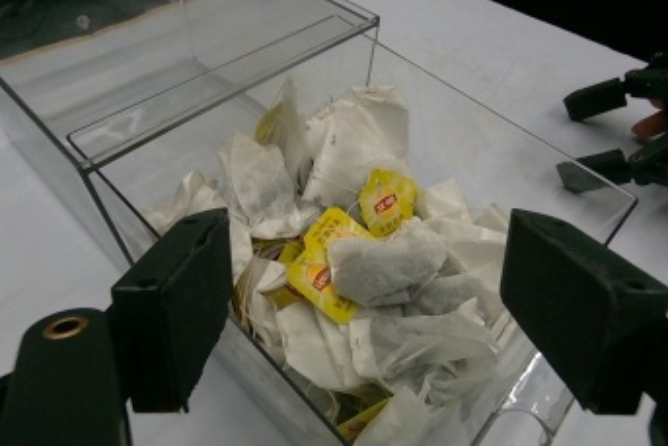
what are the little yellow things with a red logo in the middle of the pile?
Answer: they look like the paper tags that come attached to tea bags.
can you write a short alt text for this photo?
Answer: an open black gripper reaches over a clear plastic box full of tea bags on a white surface.
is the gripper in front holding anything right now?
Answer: no, its jaws are open and empty
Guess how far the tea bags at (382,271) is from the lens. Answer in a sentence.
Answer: The tea bags at (382,271) sits 17.1cm from the camera.
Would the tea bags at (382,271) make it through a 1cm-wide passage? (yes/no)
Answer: no
